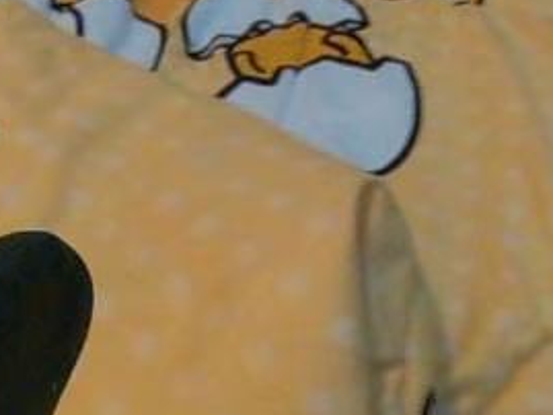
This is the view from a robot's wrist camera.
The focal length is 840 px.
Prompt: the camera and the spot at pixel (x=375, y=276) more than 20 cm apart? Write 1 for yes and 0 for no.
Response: 1

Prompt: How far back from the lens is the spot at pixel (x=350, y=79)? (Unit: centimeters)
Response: 52

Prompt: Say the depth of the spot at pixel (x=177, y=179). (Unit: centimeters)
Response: 35

